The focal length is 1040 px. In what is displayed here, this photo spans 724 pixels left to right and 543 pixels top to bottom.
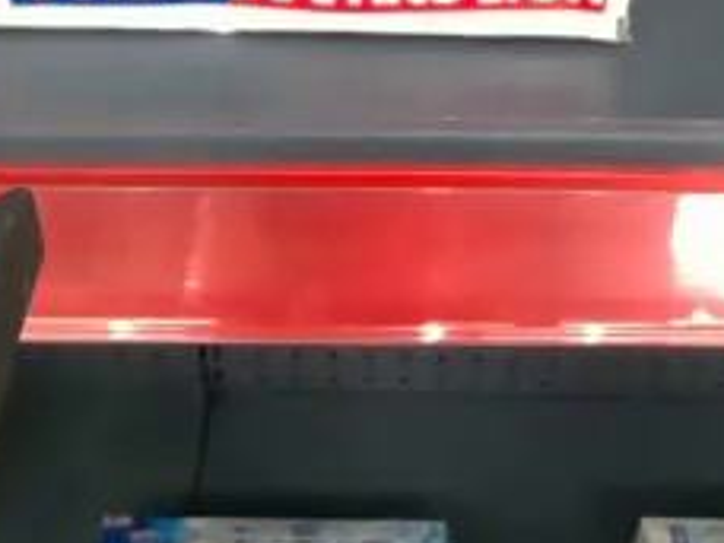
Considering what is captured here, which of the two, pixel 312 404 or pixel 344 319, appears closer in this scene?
pixel 344 319

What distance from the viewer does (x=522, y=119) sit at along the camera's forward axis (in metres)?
0.236

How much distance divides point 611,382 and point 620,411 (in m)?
0.025

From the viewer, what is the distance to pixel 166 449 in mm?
685

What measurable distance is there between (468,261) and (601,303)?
0.032 metres

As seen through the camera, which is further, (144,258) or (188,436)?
(188,436)

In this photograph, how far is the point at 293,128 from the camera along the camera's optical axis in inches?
9.12

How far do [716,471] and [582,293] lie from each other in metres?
0.497

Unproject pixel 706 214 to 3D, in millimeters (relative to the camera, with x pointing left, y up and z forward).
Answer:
(-78, 13, 236)

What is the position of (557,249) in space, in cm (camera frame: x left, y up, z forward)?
(-4.4, 0.5, 23.7)

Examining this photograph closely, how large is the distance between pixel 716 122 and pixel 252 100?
0.348 ft

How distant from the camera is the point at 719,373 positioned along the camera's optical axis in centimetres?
72.9

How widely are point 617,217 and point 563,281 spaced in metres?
0.019

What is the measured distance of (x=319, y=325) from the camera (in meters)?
0.241

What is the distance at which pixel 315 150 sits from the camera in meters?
0.231

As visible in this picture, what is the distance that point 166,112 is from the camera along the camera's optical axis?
23.5 centimetres

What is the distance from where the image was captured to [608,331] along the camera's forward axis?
24.1cm

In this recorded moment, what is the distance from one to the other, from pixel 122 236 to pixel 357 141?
57 mm

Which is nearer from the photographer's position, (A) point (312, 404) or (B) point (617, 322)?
(B) point (617, 322)

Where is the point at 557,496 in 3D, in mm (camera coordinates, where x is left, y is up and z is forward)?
(-126, -145, 668)

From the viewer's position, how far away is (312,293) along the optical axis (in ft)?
0.783
